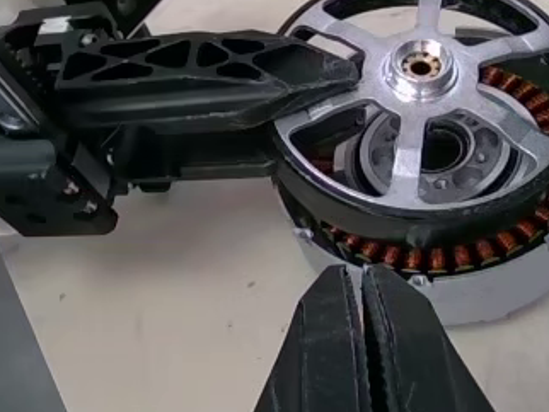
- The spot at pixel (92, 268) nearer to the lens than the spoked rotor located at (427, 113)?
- No.
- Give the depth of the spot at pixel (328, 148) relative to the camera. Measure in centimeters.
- About 16.2 cm.
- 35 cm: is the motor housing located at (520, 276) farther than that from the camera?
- No.
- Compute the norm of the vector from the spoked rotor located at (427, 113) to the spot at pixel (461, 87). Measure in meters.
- About 0.011 m.
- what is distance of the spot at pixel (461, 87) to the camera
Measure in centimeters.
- About 15.7 cm.
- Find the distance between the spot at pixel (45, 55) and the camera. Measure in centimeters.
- About 16.9 cm.
